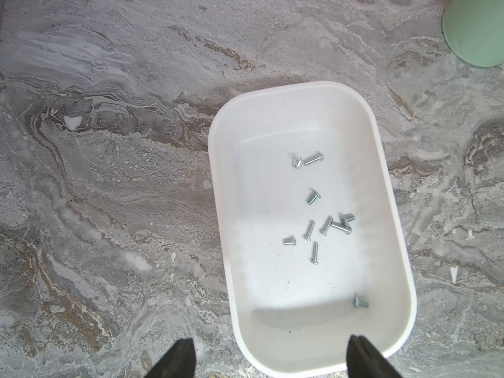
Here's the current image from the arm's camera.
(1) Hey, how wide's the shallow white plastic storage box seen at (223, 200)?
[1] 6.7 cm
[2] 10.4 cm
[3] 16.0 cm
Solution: 3
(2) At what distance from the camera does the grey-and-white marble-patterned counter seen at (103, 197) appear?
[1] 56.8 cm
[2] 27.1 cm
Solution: 2
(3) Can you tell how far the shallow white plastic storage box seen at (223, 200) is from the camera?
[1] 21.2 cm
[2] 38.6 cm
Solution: 1
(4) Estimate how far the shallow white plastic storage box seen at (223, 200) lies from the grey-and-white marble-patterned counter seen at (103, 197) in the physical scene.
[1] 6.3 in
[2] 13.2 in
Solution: 1
